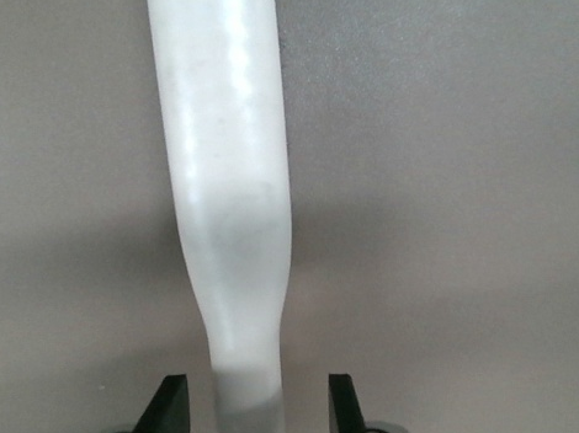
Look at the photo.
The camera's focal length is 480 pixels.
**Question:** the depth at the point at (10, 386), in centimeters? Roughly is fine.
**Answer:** 21 centimeters.

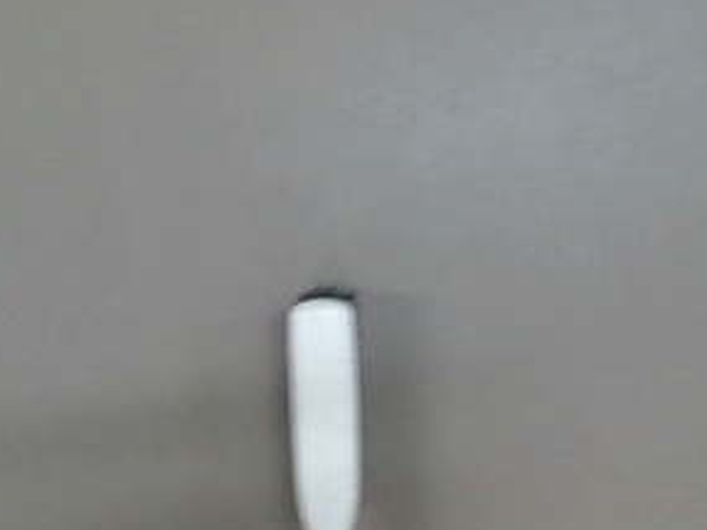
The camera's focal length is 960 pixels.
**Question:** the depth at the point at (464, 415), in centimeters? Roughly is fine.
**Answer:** 62 centimeters.

